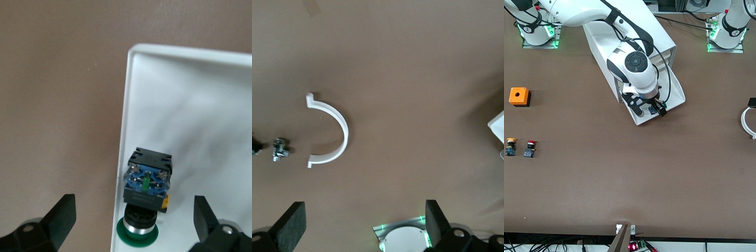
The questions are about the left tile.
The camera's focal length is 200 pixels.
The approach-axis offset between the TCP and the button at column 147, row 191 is 17 millimeters.
